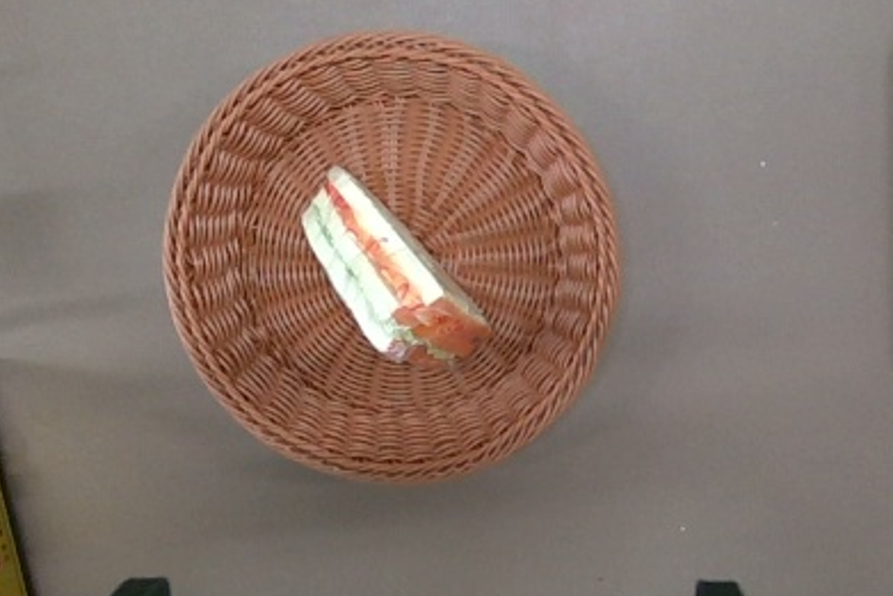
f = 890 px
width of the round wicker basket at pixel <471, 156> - 0.29 metres
